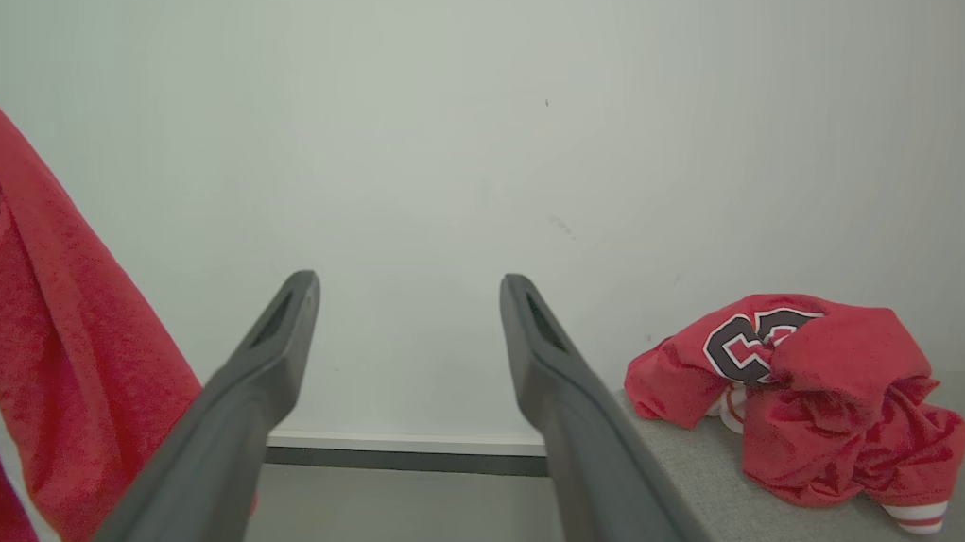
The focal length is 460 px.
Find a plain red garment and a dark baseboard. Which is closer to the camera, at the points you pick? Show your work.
Plain red garment: pixel (801, 364), depth ≈ 27.1 cm
Dark baseboard: pixel (527, 466), depth ≈ 76.3 cm
Depths: 27.1 < 76.3
Closer to the camera: plain red garment
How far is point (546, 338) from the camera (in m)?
0.093
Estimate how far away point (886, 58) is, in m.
0.507
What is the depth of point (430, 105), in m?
0.609
